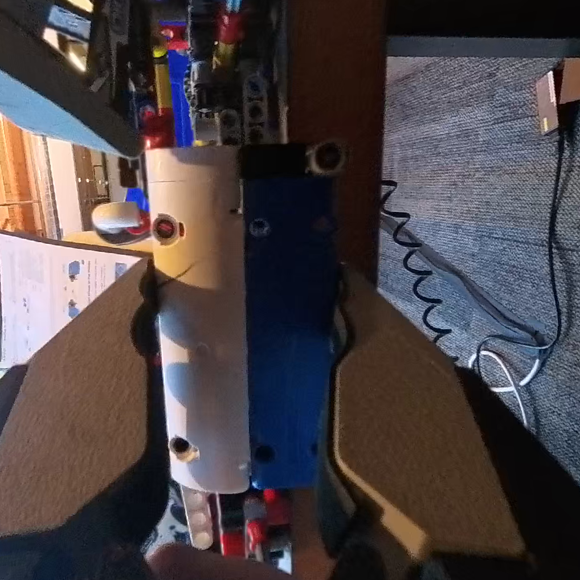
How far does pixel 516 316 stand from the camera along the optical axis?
41.92 inches

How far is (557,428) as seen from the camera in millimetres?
967

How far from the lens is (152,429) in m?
0.075

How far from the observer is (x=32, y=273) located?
2.680 ft

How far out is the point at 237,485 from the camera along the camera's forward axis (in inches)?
5.14

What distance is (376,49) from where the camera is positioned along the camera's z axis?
149 mm

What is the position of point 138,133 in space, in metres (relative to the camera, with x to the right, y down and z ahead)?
(-0.037, -0.037, 0.108)

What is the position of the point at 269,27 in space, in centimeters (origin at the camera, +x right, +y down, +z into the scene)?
(-0.8, -8.2, 14.7)

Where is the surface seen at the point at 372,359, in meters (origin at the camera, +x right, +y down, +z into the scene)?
(0.016, 0.014, 0.095)

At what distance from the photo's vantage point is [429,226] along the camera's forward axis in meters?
1.384

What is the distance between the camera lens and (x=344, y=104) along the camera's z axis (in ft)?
0.492

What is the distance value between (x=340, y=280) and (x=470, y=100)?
1.219m

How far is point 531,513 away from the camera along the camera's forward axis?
68 mm
